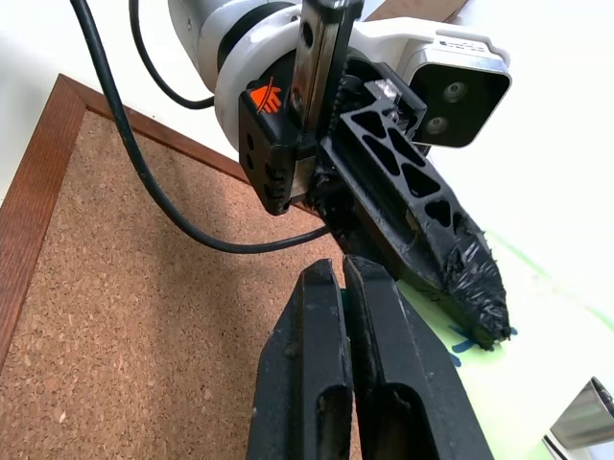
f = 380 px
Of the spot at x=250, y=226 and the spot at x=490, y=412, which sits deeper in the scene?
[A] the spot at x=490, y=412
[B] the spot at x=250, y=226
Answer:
B
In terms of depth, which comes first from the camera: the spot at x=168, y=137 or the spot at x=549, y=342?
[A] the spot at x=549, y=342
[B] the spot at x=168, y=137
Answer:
A
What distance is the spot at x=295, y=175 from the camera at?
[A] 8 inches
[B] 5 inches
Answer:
B
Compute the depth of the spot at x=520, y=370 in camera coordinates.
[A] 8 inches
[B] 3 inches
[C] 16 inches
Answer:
B
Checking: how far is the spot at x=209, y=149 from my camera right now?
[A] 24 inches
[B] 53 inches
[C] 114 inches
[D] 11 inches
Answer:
D
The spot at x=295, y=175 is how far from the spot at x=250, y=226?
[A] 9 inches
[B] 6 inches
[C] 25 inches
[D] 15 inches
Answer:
B
